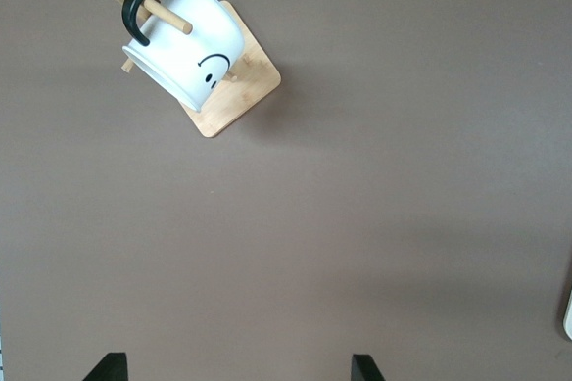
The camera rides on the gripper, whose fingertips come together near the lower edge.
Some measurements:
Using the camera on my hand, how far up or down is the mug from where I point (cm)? up: 19.8 centimeters
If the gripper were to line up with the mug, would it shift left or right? left
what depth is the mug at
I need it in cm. about 34.8 centimeters
